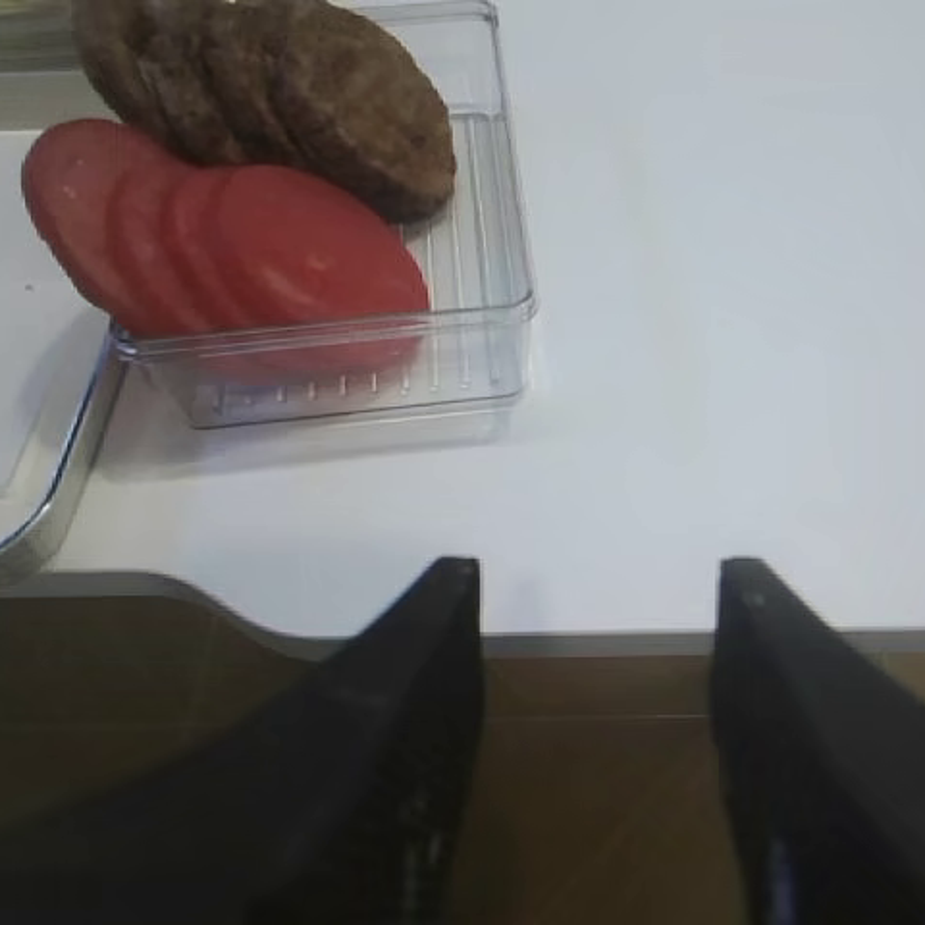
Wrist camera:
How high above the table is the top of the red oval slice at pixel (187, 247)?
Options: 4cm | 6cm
6cm
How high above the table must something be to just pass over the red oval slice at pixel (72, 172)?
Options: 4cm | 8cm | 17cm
8cm
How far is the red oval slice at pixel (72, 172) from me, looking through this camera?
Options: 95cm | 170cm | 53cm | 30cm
30cm
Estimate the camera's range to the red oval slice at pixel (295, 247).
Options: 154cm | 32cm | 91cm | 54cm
32cm
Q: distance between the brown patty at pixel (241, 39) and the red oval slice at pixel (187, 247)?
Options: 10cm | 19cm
10cm
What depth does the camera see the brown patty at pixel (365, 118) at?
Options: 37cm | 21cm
37cm
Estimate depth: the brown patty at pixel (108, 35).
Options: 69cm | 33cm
33cm
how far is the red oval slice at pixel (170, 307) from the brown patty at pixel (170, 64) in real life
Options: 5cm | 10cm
10cm
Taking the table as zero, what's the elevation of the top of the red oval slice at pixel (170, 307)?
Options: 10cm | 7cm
7cm
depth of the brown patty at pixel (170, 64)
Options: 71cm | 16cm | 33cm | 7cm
33cm
